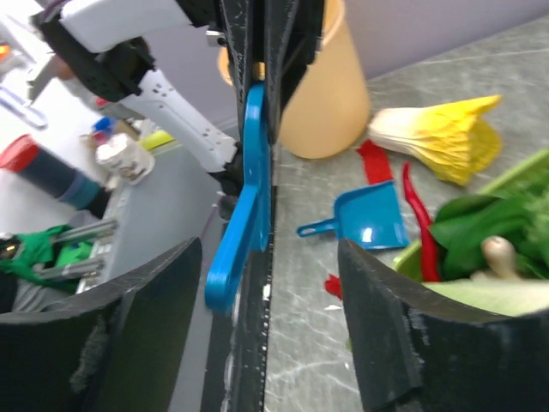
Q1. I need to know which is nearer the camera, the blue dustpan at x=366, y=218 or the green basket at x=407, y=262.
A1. green basket

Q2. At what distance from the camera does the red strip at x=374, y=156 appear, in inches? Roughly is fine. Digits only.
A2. 25

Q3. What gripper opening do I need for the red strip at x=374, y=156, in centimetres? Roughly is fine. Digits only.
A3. 5

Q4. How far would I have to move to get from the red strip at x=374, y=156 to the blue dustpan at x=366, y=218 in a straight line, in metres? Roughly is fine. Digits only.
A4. 0.13

